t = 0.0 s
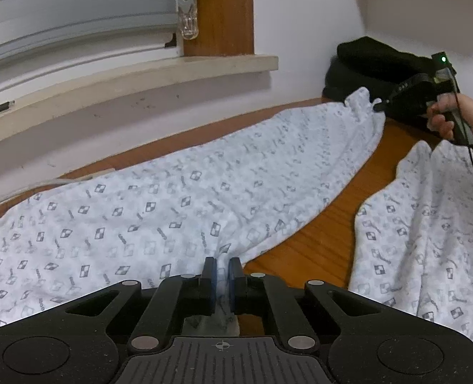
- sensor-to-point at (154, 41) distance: 16.2in
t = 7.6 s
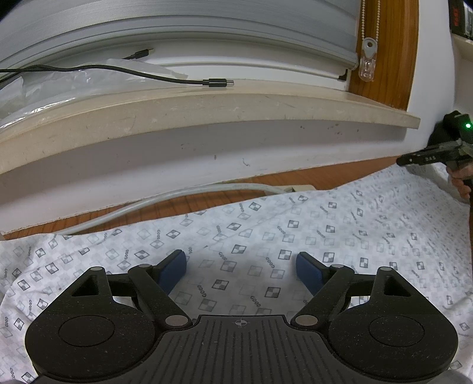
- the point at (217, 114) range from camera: 6.8in
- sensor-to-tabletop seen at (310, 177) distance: 11.4in
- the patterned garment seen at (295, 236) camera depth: 7.3in
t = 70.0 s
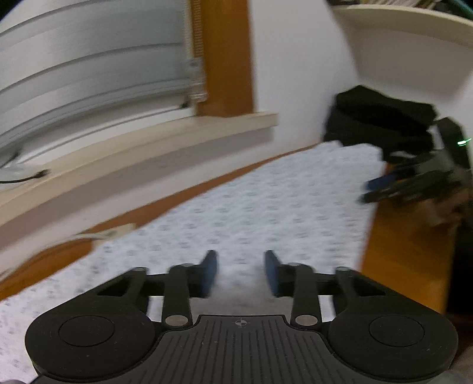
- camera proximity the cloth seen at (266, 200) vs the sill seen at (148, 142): the sill
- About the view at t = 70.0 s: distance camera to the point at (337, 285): 3.2in
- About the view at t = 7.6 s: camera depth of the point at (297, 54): 11.7in
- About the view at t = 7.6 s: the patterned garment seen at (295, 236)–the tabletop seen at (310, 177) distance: 5.0in
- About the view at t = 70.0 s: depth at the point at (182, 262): 9.0in
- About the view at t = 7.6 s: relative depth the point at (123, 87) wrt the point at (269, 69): -4.7in
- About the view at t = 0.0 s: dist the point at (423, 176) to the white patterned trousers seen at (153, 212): 12.3in
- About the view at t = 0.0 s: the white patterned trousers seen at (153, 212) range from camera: 8.9in
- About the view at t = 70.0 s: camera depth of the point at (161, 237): 10.4in
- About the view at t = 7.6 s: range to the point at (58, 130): 4.6in
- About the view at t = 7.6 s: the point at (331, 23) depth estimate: 10.6in
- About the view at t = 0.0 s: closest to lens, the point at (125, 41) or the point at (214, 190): the point at (214, 190)
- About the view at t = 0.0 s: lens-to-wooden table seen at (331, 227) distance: 9.1in
